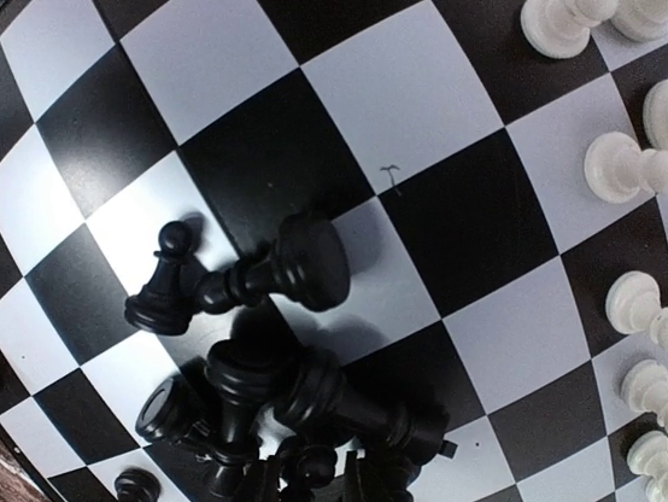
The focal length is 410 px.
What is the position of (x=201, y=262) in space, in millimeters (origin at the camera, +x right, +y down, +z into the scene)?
(-30, 3, 92)

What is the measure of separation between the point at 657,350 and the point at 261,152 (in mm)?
117

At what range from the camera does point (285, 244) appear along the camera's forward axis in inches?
2.90

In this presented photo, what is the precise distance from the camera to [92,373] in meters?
0.102

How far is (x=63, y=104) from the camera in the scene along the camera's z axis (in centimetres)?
8.4

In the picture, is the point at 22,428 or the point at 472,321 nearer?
the point at 472,321

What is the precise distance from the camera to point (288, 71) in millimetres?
80

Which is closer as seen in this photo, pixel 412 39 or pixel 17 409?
pixel 412 39

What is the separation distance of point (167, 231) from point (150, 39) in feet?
0.148

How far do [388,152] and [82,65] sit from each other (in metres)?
0.077

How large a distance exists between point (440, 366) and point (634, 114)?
3.03 inches

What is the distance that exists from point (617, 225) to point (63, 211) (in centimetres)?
13.8

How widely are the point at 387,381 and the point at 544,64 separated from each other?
0.081m

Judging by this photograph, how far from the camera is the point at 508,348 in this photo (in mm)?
92

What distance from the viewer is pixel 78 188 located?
0.293 ft

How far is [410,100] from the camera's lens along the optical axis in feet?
0.264

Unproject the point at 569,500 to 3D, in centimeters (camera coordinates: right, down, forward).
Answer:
(8.0, 8.1, 10.5)

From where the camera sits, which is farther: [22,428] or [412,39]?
[22,428]

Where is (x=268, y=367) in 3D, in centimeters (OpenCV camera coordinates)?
(-1.4, 2.4, 8.4)

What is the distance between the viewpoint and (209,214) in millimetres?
89

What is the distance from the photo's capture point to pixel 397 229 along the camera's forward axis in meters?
0.087
